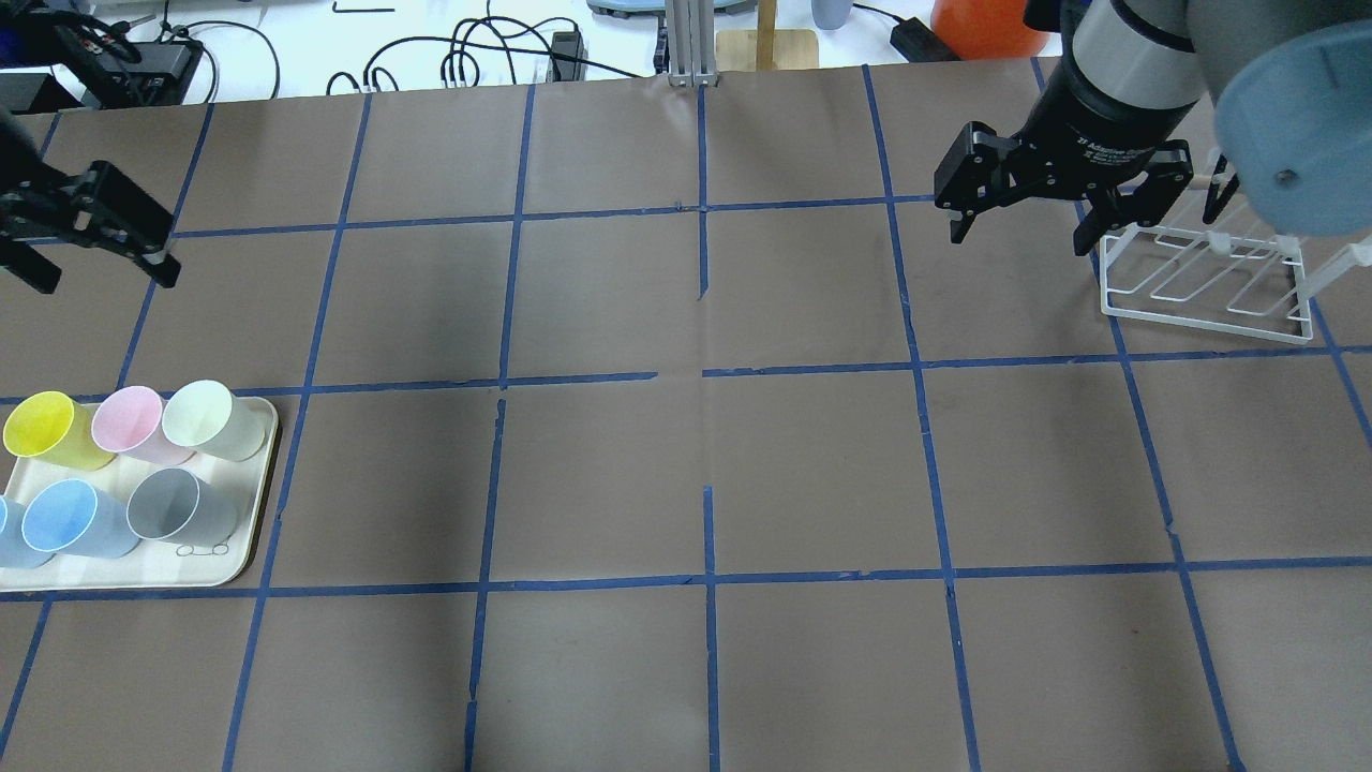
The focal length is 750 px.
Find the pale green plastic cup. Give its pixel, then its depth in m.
(203, 415), 0.848 m
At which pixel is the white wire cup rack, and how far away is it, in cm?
(1266, 287), 88.7 cm
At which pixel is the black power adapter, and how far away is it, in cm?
(918, 43), 115.4 cm
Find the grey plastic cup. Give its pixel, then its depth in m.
(170, 504), 0.811 m
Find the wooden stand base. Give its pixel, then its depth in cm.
(769, 47), 114.4 cm
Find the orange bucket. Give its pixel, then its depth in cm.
(972, 29), 110.2 cm
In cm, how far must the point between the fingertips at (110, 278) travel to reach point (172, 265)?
5.6
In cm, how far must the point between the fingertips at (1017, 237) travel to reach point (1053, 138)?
13.7
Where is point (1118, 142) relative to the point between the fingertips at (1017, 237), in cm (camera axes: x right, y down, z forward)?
-1.0, -2.3, -15.1
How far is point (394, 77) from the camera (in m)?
1.201
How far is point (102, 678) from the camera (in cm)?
77.8
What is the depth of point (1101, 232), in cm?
53.0
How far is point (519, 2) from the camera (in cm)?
128.6
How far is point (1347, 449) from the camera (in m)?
0.804
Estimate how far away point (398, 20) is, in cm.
128.3
